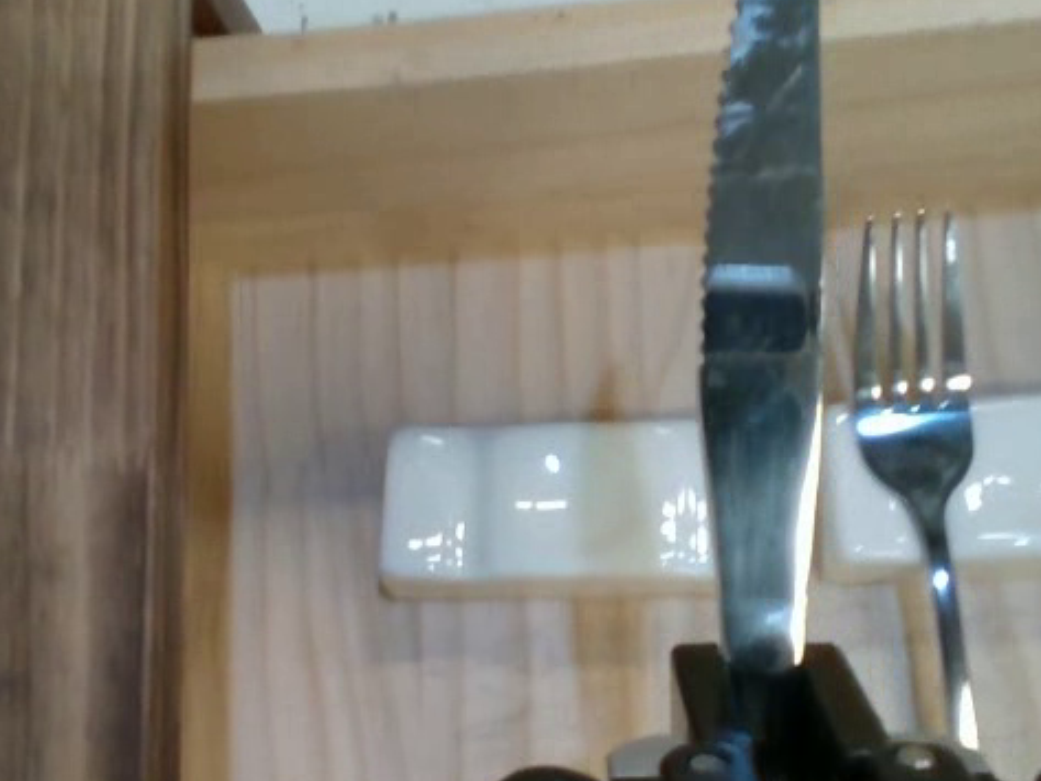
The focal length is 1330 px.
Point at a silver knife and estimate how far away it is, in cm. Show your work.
Location: (762, 366)
Edges: (703, 343), (817, 344)
Size in the image = sqrt((817 - 703)^2 + (344 - 343)^2) = 114 px
True size ≈ 1.4 cm
Distance = focal length * true size / size in the image = 1330 * 1.4 / 114 = 16.3 cm
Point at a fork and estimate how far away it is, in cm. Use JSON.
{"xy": [912, 421], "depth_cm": 31.9}
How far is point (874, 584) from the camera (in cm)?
33.3
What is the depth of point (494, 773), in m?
0.335
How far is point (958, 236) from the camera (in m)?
0.351
